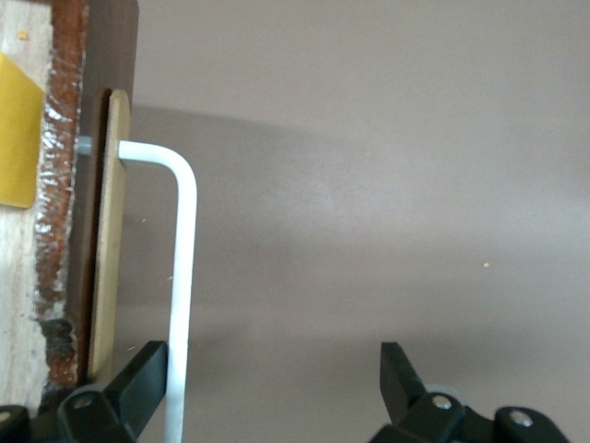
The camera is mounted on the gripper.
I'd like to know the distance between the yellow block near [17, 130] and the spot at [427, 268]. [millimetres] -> 339mm
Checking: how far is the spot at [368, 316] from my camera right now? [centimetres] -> 34.0cm
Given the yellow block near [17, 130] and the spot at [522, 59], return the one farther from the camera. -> the spot at [522, 59]
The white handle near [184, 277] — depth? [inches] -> 5.3in
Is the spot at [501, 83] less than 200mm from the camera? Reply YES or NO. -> NO
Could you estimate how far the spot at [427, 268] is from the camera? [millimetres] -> 359mm
